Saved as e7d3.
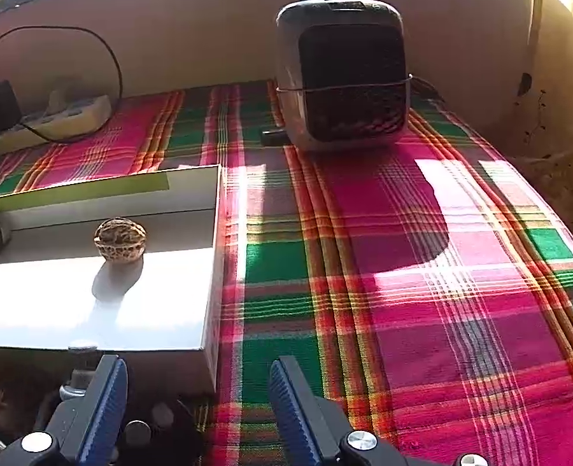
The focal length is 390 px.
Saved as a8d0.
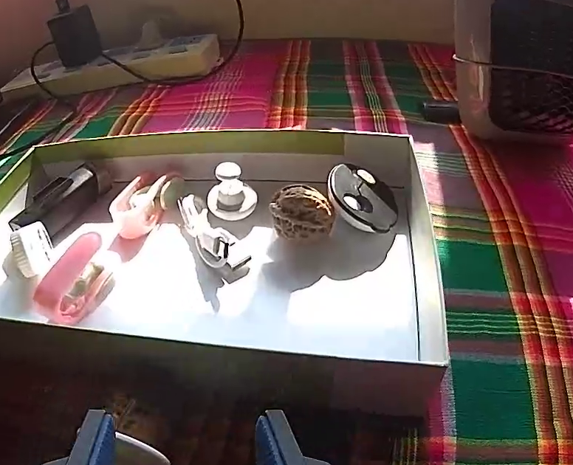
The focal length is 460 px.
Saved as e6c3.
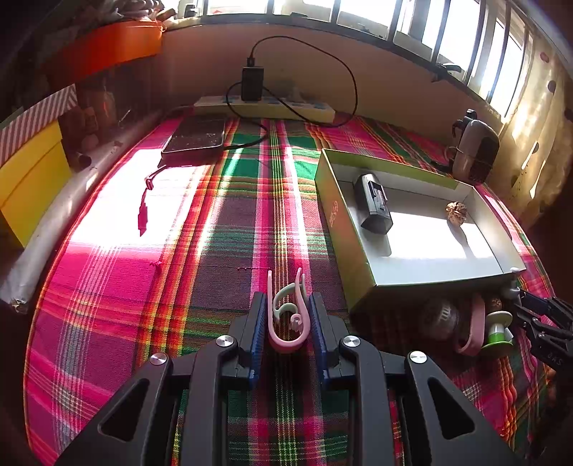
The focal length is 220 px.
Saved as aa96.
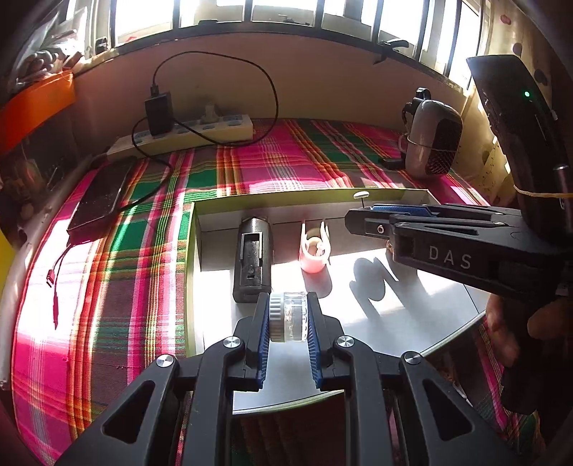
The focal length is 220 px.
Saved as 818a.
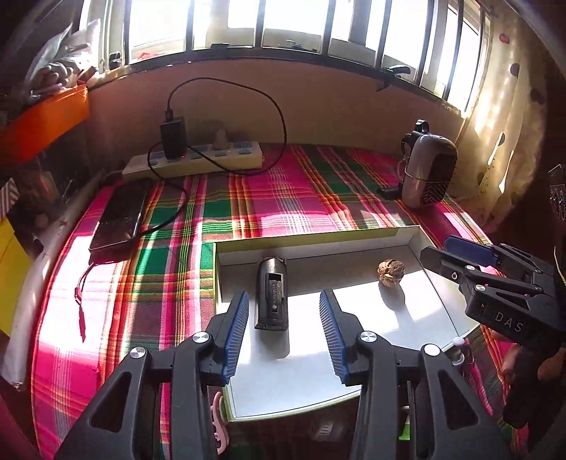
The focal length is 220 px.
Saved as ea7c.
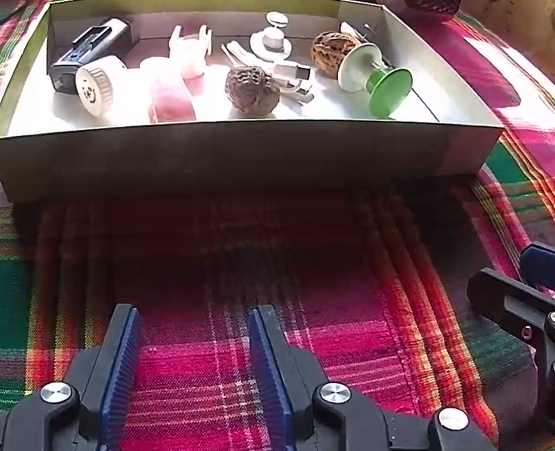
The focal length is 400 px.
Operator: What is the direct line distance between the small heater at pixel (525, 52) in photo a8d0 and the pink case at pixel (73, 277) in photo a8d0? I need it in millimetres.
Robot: 312
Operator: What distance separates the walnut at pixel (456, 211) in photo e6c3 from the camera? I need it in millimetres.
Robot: 197
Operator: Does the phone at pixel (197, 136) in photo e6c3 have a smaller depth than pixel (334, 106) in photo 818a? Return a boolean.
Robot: true
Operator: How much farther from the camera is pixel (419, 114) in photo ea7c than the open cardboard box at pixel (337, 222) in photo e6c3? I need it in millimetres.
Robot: 80
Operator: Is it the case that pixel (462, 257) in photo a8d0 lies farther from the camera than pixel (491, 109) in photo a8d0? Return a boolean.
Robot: false
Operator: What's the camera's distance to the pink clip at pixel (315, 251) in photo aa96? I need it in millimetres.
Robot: 167
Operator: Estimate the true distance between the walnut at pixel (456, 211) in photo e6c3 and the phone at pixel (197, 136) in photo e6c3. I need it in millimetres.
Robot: 327
